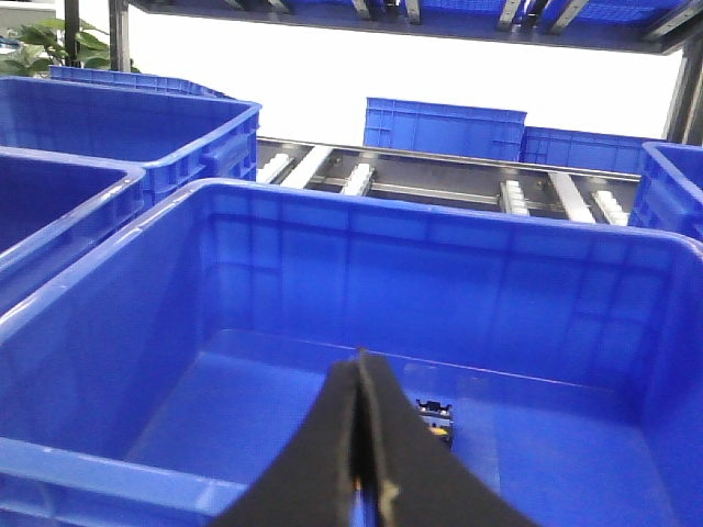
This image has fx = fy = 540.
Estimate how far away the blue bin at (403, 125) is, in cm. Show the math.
Real size ≈ 41.4 cm
Opposite edges: (365, 120), (520, 136)
Size in pixels = sqrt((520 - 365)^2 + (136 - 120)^2) = 156 px
Distance = focal length * real size / size in pixels = 540 * 41.4 / 156 = 143.3 cm
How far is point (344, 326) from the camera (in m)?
0.524
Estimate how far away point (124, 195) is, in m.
0.467
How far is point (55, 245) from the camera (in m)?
0.386
